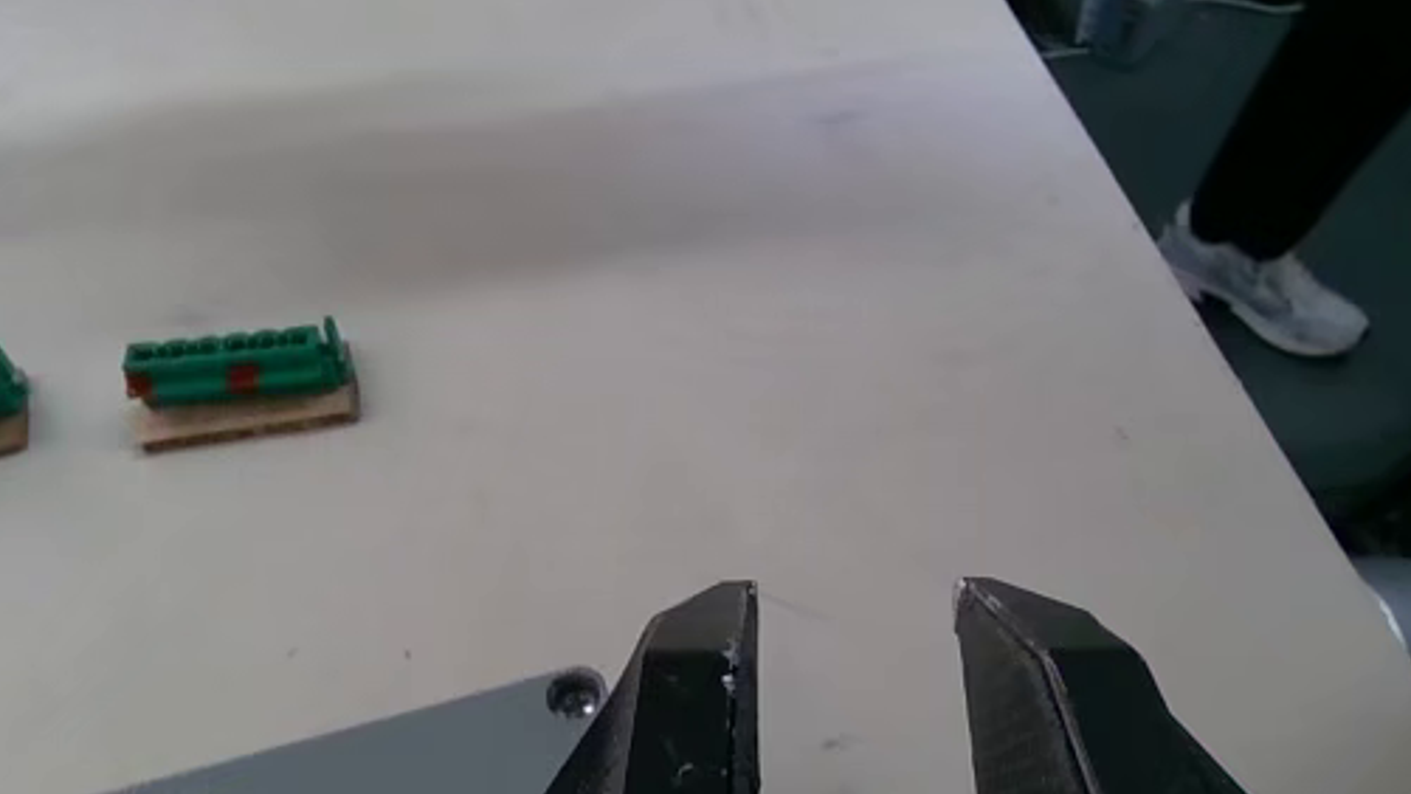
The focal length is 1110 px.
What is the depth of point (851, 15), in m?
0.38
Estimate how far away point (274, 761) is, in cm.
15.2
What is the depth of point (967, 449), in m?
0.27
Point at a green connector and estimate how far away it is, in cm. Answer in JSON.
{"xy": [283, 361], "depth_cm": 25.6}
